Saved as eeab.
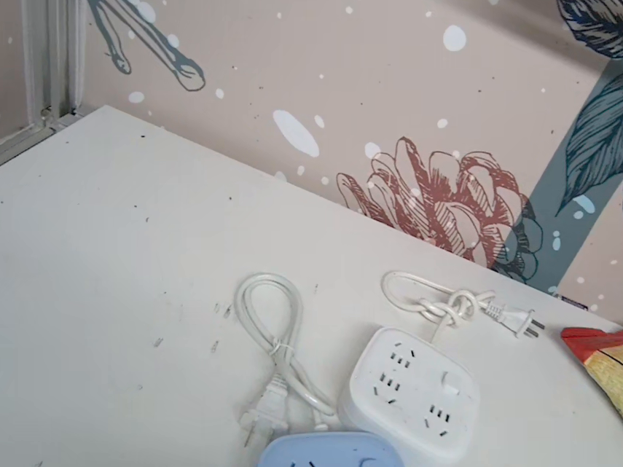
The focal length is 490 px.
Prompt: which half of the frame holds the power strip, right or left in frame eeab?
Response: Right

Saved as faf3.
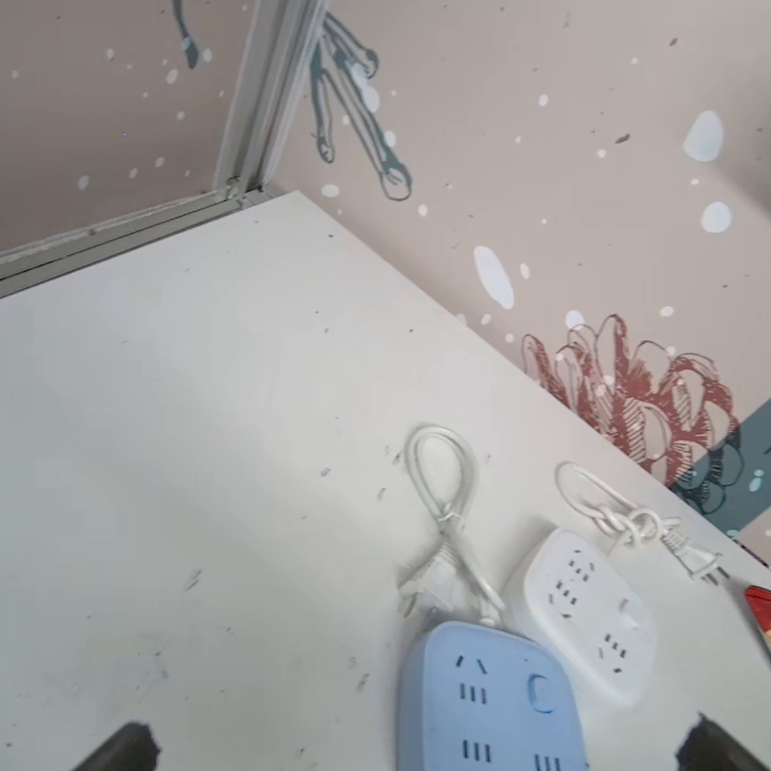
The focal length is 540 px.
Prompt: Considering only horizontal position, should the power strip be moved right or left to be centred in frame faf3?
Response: Left

